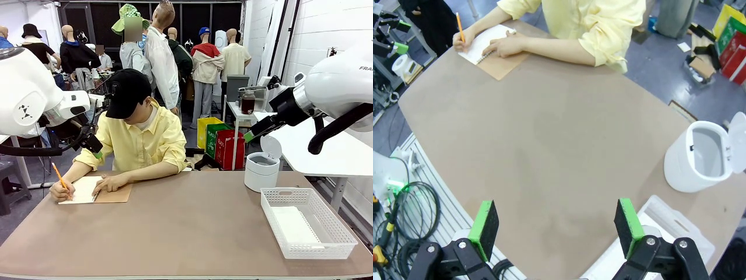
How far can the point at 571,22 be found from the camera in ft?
2.272

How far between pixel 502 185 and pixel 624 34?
21.72 inches

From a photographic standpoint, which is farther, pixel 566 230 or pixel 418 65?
pixel 418 65

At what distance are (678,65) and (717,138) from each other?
1.650m

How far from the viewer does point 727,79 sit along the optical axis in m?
1.590

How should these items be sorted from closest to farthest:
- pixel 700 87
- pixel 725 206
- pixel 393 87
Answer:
pixel 725 206 → pixel 700 87 → pixel 393 87

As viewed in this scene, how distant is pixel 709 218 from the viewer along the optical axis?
432mm

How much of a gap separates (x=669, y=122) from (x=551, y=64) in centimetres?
40.3

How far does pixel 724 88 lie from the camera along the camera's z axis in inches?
61.23

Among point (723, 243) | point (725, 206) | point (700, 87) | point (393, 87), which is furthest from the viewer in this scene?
point (393, 87)

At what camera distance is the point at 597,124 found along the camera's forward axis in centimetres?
55.6

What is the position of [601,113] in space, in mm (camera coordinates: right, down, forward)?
(114, -88, 567)

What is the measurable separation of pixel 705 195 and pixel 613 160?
276 millimetres

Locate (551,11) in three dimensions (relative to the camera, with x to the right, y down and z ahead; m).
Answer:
(-0.033, -0.518, 0.705)

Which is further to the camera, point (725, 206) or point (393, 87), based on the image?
point (393, 87)

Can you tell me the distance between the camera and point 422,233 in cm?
62.0

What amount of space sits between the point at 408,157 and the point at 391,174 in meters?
0.118

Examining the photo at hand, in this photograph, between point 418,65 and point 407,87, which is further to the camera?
point 407,87

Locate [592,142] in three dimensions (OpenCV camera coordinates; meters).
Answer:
(0.084, -0.007, 0.539)

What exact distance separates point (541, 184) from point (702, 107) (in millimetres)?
1664

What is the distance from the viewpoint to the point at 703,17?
1996 mm

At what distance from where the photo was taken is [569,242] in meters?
0.455

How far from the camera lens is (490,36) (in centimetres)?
73.4
